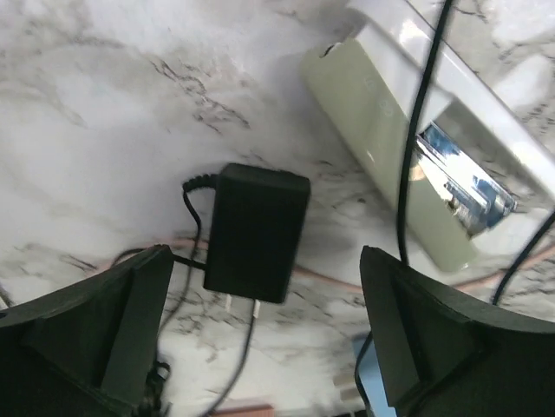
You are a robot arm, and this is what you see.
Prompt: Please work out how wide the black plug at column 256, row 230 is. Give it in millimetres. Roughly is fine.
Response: about 34 millimetres

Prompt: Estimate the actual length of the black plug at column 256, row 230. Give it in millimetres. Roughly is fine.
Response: about 55 millimetres

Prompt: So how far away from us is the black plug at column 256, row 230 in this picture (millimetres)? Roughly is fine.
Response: about 132 millimetres

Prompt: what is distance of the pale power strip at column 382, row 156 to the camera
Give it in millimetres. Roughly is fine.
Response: about 116 millimetres

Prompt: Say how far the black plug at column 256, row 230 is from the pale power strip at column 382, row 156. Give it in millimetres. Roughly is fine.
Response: about 54 millimetres

